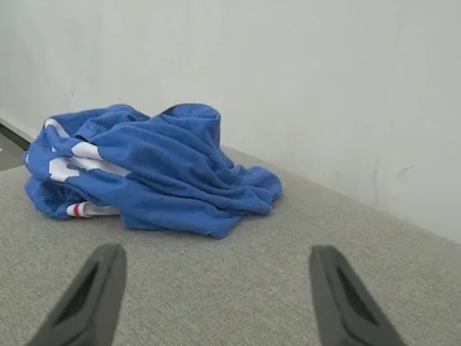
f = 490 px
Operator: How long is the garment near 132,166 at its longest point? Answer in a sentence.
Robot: It's 0.237m long.
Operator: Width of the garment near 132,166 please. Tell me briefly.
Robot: 0.100m or so.
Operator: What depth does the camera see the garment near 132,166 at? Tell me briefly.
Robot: 0.387m or so.
